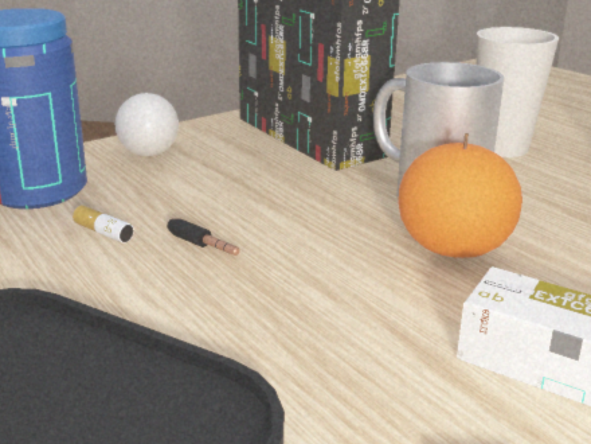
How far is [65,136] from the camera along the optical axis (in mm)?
547

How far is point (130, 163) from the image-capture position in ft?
2.117

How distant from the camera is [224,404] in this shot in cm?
36.4

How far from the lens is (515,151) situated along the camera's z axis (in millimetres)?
669

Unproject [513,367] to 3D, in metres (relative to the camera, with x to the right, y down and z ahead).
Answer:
(0.112, 0.075, 0.389)

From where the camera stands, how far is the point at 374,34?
60.1 centimetres

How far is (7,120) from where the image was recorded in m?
0.520

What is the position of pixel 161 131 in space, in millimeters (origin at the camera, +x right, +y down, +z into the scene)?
(-117, -79, 631)

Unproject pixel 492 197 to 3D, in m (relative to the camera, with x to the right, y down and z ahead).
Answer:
(0.122, -0.016, 0.462)

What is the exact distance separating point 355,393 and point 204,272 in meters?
0.146

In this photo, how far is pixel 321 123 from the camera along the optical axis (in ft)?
2.080

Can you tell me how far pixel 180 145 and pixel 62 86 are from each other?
0.169 meters

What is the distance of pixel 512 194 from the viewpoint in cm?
47.0

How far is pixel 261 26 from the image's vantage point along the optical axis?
67.7 centimetres
